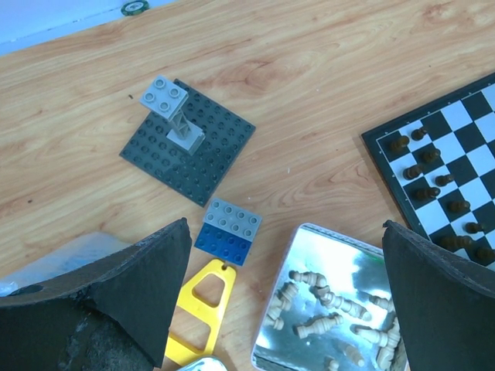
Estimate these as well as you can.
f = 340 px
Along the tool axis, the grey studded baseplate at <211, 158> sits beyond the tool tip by 22 cm.
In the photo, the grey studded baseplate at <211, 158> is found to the left of the gripper.
